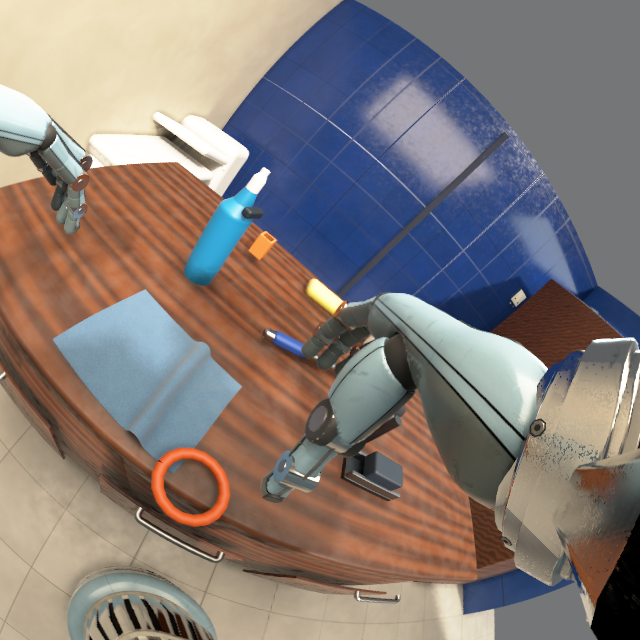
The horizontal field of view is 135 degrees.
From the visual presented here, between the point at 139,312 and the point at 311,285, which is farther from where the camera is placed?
the point at 311,285

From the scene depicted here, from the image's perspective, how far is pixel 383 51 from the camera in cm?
147.0

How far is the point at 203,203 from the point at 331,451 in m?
0.852

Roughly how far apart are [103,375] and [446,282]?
103.70 inches

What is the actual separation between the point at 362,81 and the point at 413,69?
46.9cm

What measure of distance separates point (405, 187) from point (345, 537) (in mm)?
2379

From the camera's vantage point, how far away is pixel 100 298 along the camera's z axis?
33.6cm

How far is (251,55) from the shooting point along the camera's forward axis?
4.459 feet

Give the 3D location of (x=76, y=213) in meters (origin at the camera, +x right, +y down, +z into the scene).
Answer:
(-0.211, -0.092, 0.156)

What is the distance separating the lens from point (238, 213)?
0.439 m

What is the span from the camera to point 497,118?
5.114 feet

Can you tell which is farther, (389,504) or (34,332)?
(389,504)

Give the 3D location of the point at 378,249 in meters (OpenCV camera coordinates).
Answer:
(0.531, -0.640, 2.380)

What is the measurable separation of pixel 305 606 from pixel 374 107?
3.294m

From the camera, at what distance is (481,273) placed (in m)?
2.283

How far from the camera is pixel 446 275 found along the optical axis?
93.24 inches

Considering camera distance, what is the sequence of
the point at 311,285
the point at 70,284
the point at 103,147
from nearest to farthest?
the point at 70,284
the point at 311,285
the point at 103,147

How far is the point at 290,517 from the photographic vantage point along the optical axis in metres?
0.329

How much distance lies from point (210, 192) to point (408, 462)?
104.2 cm

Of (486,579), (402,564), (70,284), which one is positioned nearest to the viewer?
(70,284)

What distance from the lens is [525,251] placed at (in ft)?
6.801

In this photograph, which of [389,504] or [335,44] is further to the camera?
[335,44]

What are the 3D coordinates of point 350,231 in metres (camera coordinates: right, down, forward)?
(0.273, -0.793, 2.346)
